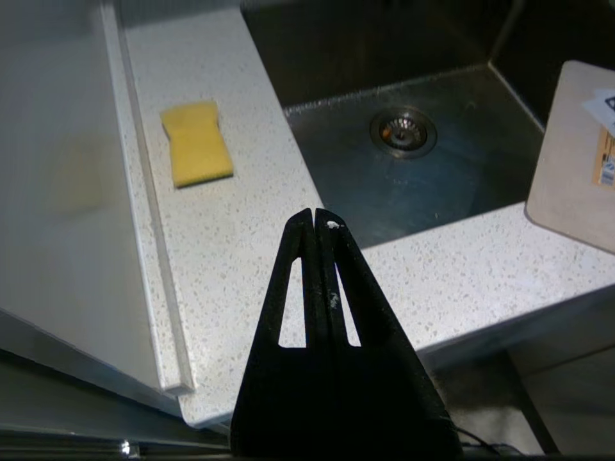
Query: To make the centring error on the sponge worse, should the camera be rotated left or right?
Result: right
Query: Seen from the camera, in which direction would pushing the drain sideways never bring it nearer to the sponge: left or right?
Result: right
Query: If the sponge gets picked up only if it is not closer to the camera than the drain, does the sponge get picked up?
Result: no
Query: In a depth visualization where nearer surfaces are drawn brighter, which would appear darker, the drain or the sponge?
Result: the drain
